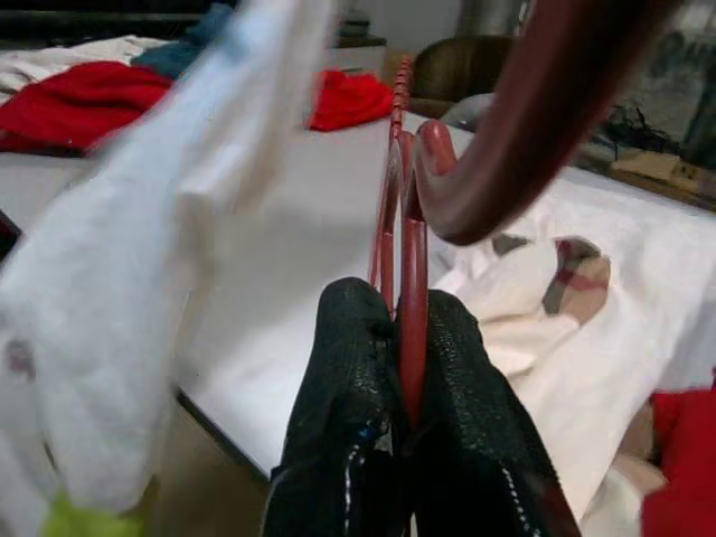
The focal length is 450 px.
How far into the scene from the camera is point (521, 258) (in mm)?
364

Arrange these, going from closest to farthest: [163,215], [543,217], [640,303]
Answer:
1. [163,215]
2. [640,303]
3. [543,217]

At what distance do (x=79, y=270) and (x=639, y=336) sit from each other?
36.6 cm

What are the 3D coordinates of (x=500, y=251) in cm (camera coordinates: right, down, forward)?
(13.0, -1.4, 41.7)

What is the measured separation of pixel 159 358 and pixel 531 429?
23.2 centimetres

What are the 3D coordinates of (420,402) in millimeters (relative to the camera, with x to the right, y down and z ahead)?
(9, 20, 65)

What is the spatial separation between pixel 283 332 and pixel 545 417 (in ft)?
0.604

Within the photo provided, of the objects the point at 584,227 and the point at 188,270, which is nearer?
the point at 188,270

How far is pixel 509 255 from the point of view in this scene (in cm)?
37.0

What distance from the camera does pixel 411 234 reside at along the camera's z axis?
78mm

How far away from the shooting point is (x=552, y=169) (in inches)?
2.30

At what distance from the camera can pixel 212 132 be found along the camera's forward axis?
228 millimetres

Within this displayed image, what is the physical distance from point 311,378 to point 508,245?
397mm

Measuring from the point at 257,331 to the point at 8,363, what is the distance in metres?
0.147

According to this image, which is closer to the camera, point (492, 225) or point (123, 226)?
point (492, 225)

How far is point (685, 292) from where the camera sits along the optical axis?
38.7 cm

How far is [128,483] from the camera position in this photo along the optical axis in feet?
0.858

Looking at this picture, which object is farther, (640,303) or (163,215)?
(640,303)

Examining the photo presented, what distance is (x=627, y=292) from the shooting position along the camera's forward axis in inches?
14.51

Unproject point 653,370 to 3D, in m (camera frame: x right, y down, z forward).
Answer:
(0.192, 0.068, 0.294)

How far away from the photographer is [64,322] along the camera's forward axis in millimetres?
246

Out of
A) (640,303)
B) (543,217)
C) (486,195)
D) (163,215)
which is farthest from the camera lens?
(543,217)

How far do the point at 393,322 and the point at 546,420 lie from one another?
0.709 ft
